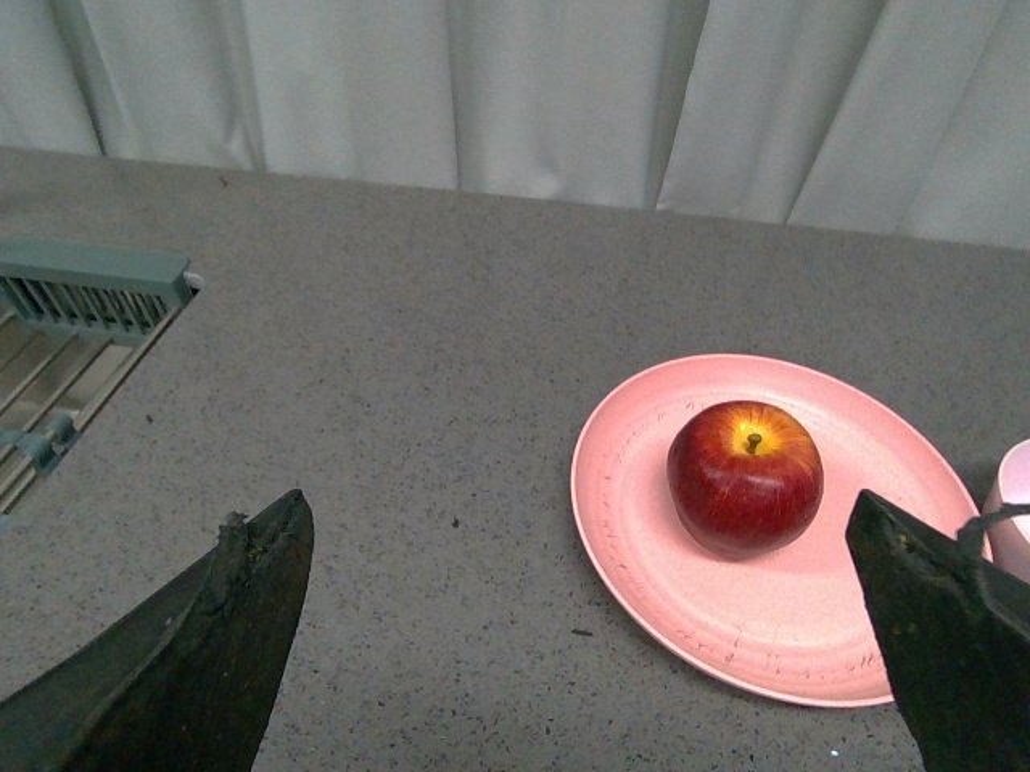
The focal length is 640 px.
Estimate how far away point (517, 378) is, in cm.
46.7
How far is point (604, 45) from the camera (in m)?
0.545
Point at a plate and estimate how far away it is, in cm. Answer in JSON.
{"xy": [644, 554], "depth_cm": 35.8}
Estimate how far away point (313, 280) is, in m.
0.550
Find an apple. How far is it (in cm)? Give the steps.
Pixel: (747, 478)
Edge pixels: (721, 402), (771, 550)
Apparent size = √((771 − 721)² + (550 − 402)²) = 156 px
Actual size ≈ 8.0 cm
Distance = focal length × actual size ÷ apparent size = 640 × 8.0 ÷ 156 = 32.8 cm
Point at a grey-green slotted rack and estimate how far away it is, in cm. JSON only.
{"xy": [81, 314], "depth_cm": 57.9}
